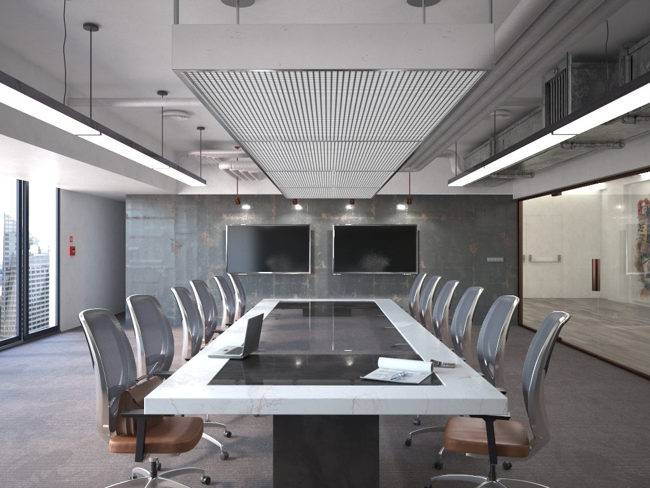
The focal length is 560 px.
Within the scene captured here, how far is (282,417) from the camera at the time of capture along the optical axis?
10.9 ft

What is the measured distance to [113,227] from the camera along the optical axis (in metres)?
12.5

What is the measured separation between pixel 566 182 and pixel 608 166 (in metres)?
1.26

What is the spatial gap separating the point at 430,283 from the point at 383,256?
144 inches

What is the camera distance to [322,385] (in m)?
3.22

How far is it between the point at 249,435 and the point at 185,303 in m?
1.32

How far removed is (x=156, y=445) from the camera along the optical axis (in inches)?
122

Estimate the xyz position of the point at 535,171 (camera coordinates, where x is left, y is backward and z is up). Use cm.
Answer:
(-321, -859, 111)

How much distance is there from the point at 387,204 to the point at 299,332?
6.08 meters

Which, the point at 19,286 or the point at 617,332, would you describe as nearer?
the point at 617,332

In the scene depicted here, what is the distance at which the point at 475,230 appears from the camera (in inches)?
429

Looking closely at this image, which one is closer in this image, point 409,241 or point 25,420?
point 25,420

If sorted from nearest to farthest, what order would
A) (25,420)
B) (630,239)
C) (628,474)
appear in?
1. (628,474)
2. (25,420)
3. (630,239)

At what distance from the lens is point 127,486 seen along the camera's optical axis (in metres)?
3.28

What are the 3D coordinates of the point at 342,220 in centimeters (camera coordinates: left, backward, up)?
(-34, -1090, 45)

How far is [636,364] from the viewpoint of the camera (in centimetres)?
674

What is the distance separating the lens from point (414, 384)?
128 inches

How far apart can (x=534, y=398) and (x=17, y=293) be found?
27.3 feet

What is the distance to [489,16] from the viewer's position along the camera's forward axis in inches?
94.1

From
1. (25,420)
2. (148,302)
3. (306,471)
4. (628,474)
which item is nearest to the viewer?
(306,471)

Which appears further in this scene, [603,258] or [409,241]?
[409,241]

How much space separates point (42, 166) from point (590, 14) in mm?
6418

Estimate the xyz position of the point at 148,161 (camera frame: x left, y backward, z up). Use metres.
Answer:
(1.89, -6.03, 0.89)
